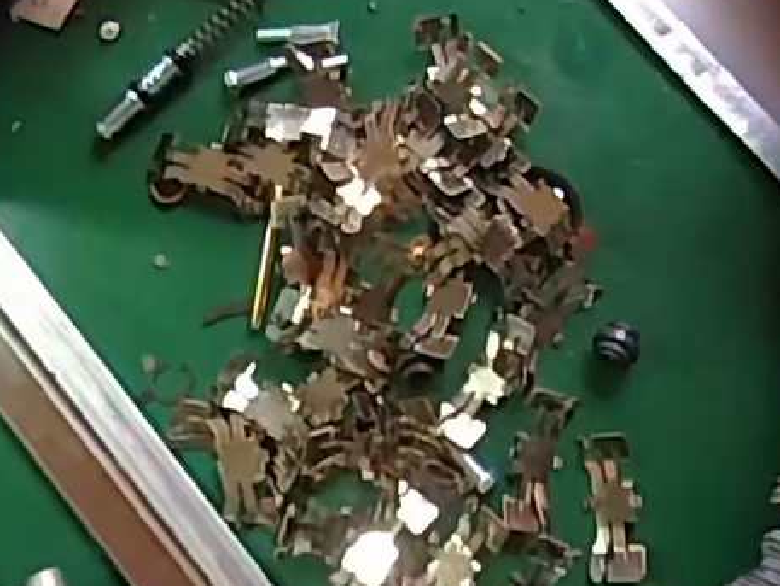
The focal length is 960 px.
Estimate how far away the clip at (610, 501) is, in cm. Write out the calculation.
Endpoints: (610, 433), (618, 585)
True size: about 5.8 cm
Apparent size = sqrt((618 - 610)^2 + (585 - 433)^2) = 152 px
Distance from the camera = focal length * true size / apparent size = 960 * 5.8 / 152 = 36.6 cm
